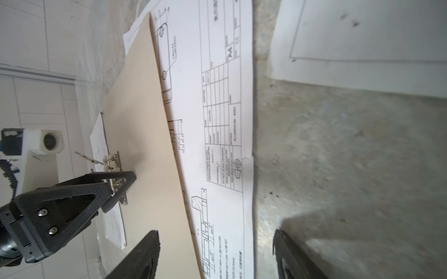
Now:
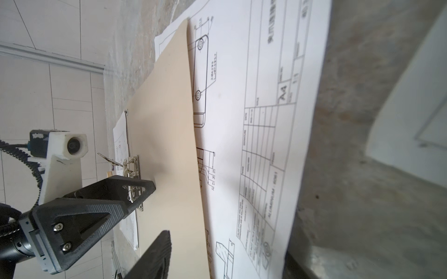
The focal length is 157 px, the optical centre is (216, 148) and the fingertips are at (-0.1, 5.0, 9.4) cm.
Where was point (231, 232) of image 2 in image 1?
[202, 180]
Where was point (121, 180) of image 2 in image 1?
[102, 174]
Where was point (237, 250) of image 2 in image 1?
[209, 192]
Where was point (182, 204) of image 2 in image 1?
[162, 188]
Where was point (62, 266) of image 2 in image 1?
[50, 249]
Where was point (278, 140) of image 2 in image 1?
[232, 85]
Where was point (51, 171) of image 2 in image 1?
[27, 166]
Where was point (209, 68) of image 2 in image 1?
[170, 49]
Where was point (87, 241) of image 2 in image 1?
[73, 224]
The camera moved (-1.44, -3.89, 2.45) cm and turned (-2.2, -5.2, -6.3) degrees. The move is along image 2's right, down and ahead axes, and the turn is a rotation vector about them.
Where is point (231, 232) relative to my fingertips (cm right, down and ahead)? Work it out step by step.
Same point in image 1: (202, 180)
Lens distortion: small
Without the rotation = (202, 180) rotated by (2.2, 5.2, 6.3) degrees = (213, 173)
Parallax in y = 173 − 232 = -59 px
Pixels from centre = 173 − 148 = 25 px
Depth = (focal length × move down − pixels from centre × move ahead) / parallax = (157 × (-3.89) − 25 × 2.45) / (-59) = (-610.73 − 61.25) / (-59) = -671.98 / (-59) = 11.4 cm
Right of the camera ≈ 1.1 cm
Down from the camera ≈ 5.7 cm
Offset = (right, down, depth) − fingertips = (1.1, 5.7, 11.4) − (-0.1, 5.0, 9.4) = (1.2, 0.7, 2.0) cm
Between the fingers? maybe
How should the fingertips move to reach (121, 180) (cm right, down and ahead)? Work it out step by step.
Same point in image 1: (102, 174)
Lens distortion: small
Without the rotation = (102, 174) rotated by (2.2, 5.2, 6.3) degrees = (121, 155)
Parallax in y = 155 − 180 = -25 px
Pixels from centre = 155 − 148 = 7 px
Depth = (focal length × move down − pixels from centre × move ahead) / parallax = (157 × (-3.89) − 7 × 2.45) / (-25) = (-610.73 − 17.15) / (-25) = -627.88 / (-25) = 25.1 cm
Right of the camera ≈ -15.1 cm
Down from the camera ≈ 4.7 cm
Offset = (right, down, depth) − fingertips = (-15.1, 4.7, 25.1) − (-0.1, 5.0, 9.4) = (-15.0, -0.3, 15.7) cm
Between the fingers? no
